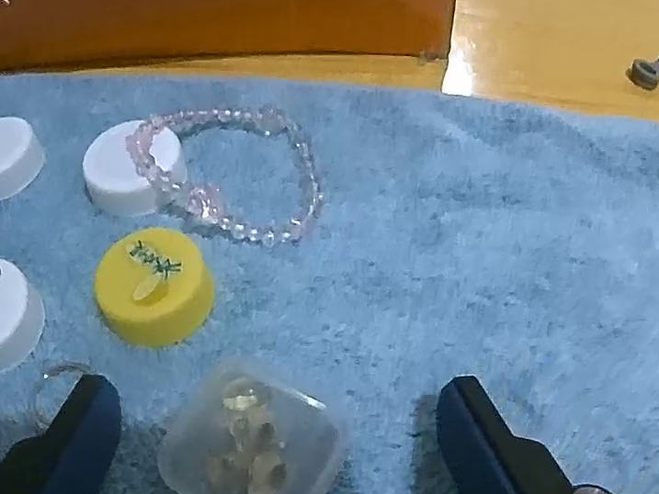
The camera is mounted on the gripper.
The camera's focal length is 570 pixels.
Q: Is the yellow plastic bottle cap at (153, 285) narrow enough to fit between fingers that open to 2 in? (Y/N)
A: Y
Q: For horizontal centring in the photo, must the yellow plastic bottle cap at (153, 285) travel left or right?
A: Right
